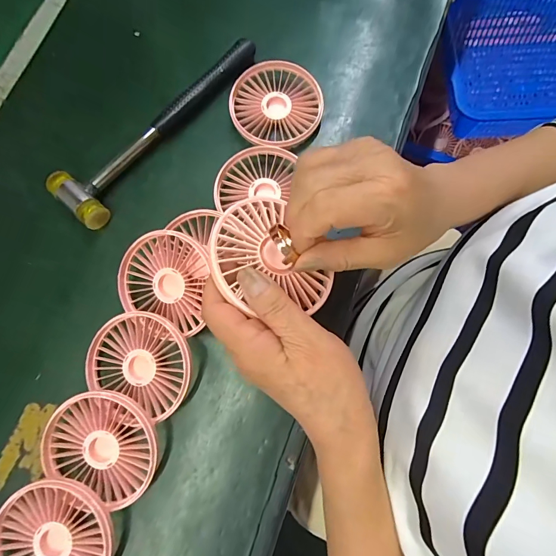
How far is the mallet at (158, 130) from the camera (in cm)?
35.1
